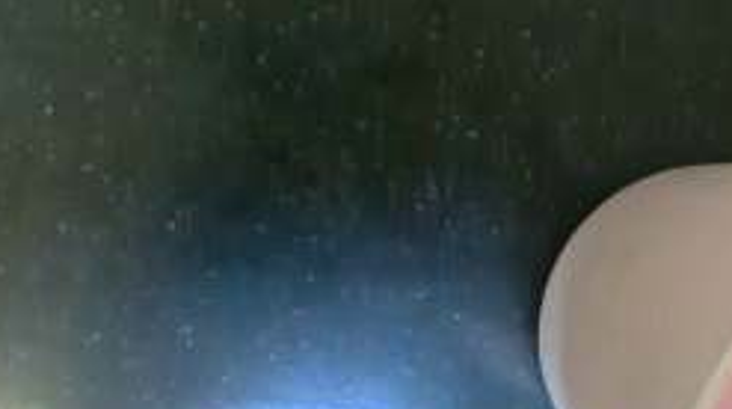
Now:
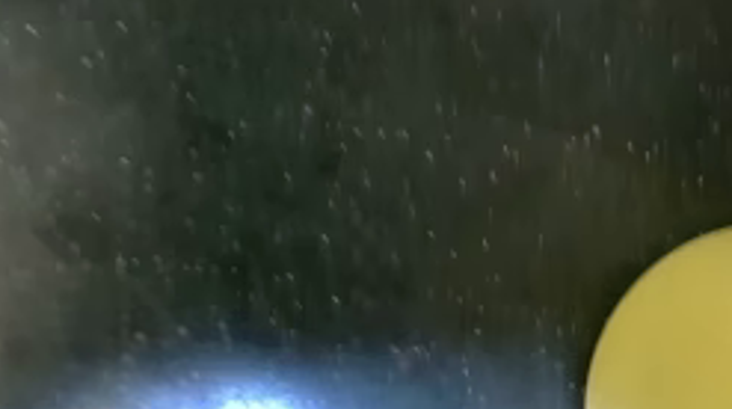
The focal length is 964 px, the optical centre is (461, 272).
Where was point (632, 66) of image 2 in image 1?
out of view
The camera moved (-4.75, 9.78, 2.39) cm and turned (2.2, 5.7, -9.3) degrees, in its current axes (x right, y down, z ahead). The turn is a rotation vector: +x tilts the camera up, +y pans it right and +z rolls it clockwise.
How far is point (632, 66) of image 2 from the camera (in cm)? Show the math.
Match in image 1: out of view, so can't triangulate
Depth by eye ≈ 16.2 cm
